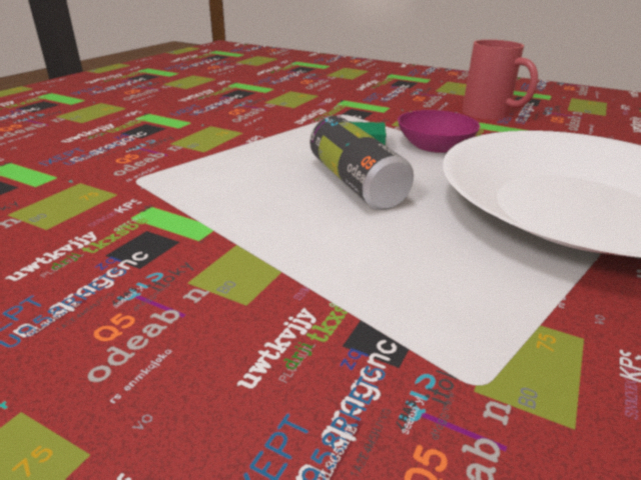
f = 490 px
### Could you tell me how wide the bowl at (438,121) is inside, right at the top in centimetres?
9.4

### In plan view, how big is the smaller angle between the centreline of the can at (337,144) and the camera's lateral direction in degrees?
67

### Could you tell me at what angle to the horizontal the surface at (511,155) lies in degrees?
30

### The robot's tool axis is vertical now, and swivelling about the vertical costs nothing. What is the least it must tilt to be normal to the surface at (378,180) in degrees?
89

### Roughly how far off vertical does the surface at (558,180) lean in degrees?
89

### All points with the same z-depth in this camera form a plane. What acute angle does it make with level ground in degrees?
58

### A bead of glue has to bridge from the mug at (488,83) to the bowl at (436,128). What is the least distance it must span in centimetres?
9.4

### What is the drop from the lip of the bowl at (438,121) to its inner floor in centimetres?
2.4

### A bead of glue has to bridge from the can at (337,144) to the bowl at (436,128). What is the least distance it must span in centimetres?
6.7

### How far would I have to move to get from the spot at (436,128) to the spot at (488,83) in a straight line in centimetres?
12.0

